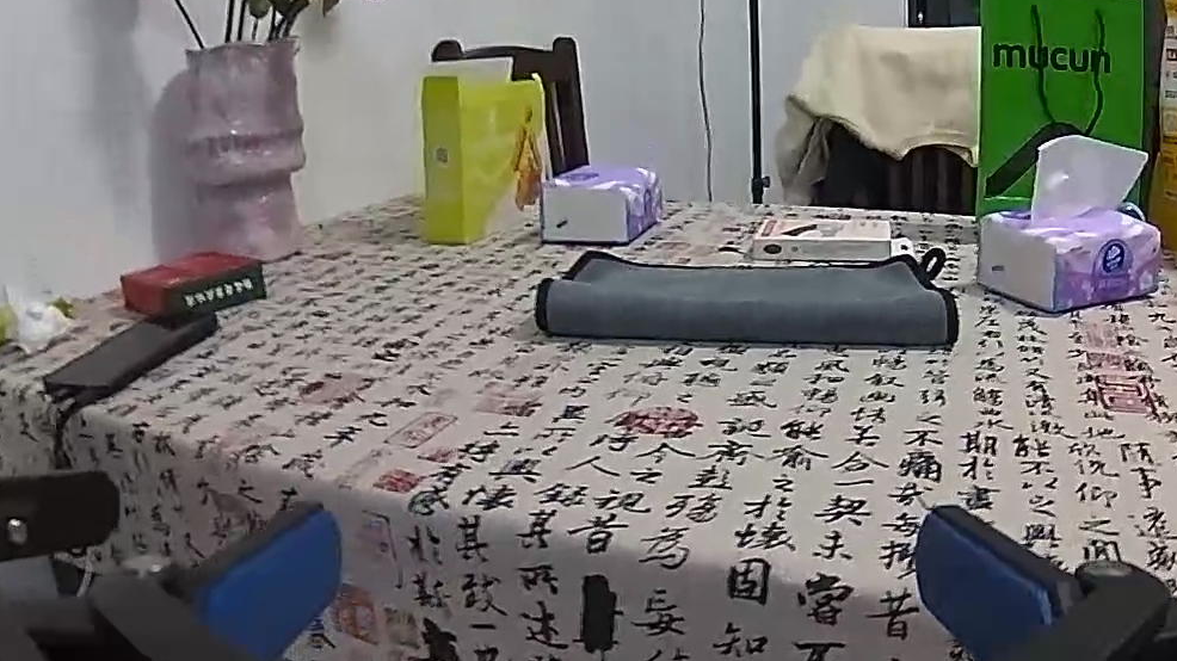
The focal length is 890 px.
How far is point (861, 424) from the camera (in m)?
0.469
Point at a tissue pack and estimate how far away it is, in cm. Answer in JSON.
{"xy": [1096, 257], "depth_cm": 63.7}
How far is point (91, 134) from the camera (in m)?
0.792
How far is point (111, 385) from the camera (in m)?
0.537
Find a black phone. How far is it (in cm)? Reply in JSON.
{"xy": [148, 344], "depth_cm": 61.2}
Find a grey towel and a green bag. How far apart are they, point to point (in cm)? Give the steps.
Grey towel: pixel (618, 300), depth: about 62.1 cm
Green bag: pixel (1063, 57), depth: about 80.3 cm
Gap across the image: about 50.8 cm
Depth gap = 80.3 - 62.1 = 18.2 cm
Distance = sqrt(gap across the image^2 + depth gap^2) = sqrt(50.8^2 + 18.2^2) = 54.0 cm
